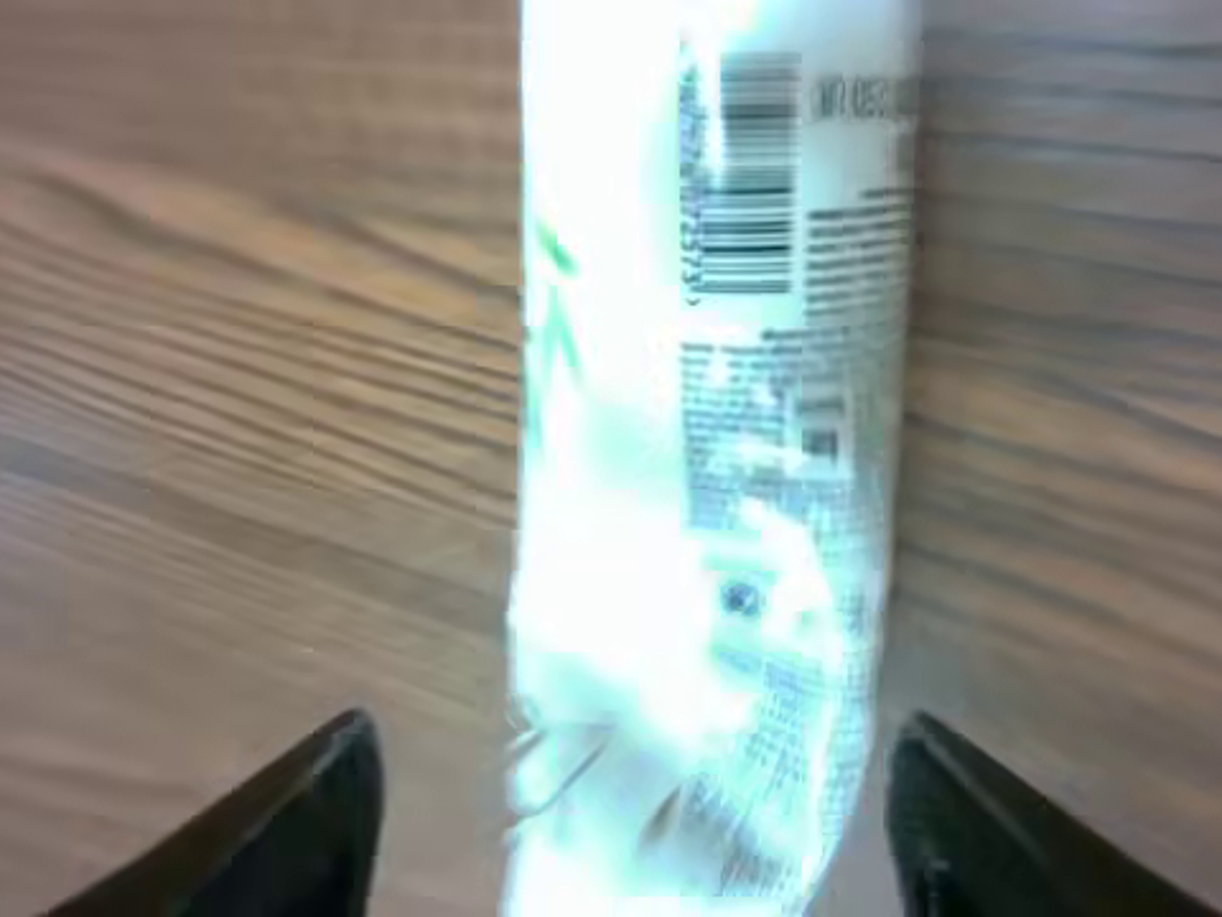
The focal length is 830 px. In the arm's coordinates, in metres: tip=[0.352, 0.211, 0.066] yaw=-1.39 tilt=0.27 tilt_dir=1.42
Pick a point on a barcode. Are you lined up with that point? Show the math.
Barcode: at (749, 189)
Spot straight below the gripper: (664, 672)
Gap right in the image ≈ 0.007 m
Gap up in the image ≈ 0.062 m
Image right, in the arm's axes = (cos(yaw), sin(yaw)) = (cos(-1.39), sin(-1.39)) = (0.180, -0.984)
Image up, in the arm's axes = (-sin(yaw), cos(yaw)) = (0.984, 0.180)
Move = gap right · image right + gap up · image up = 0.007 · (0.180, -0.984) + 0.062 · (0.984, 0.180) = (0.062, 0.004) m
Goal = tip + move = (0.352, 0.211) + (0.062, 0.004) = (0.414, 0.215) m
Distance to move = √(0.062² + 0.004²) = 0.062 m
Lined up (within 0.02 m)? 0.062 ≥ 0.02, so no
